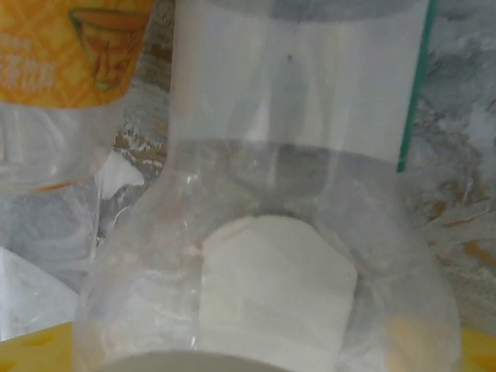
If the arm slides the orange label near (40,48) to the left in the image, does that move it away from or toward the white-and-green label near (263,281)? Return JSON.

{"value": "away from"}

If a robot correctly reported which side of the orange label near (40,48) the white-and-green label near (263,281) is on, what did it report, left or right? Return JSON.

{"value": "right"}

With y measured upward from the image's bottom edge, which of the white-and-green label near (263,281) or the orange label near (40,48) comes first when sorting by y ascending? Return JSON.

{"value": "the white-and-green label"}

